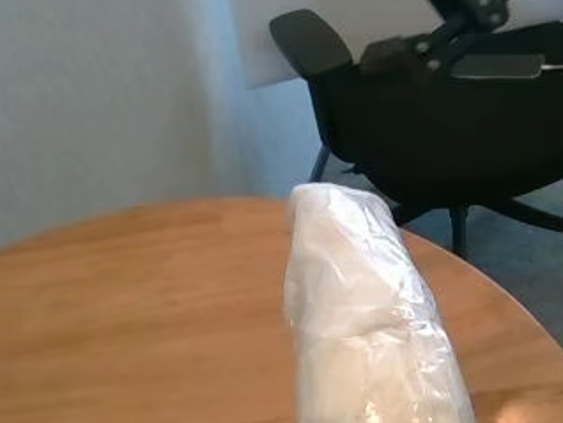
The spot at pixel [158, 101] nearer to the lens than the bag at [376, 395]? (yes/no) No
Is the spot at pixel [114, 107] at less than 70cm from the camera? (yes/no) No
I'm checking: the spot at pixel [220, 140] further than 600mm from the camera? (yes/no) Yes
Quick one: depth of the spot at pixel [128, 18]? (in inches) Looks like 39.2in.
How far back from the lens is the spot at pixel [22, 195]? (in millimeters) 795mm from the camera.
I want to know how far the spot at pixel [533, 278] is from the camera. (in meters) Looks like 1.459m.
